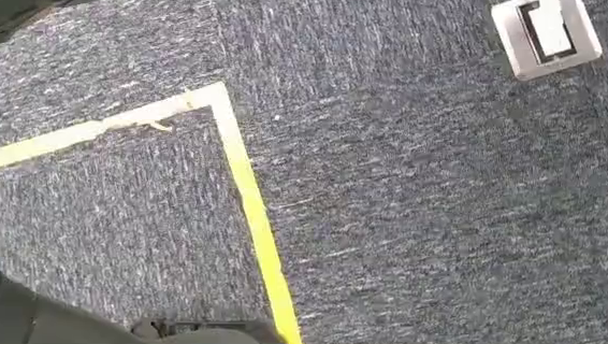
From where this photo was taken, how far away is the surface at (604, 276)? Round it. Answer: ~49 cm
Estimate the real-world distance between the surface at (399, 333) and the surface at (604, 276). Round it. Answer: ~22 cm
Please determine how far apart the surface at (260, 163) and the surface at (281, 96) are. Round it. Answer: ~8 cm
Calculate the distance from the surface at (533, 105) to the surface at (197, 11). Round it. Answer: ~40 cm
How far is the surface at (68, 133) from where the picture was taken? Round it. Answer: ~56 cm
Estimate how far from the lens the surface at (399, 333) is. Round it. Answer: ~51 cm
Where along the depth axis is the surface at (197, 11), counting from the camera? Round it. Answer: ~55 cm
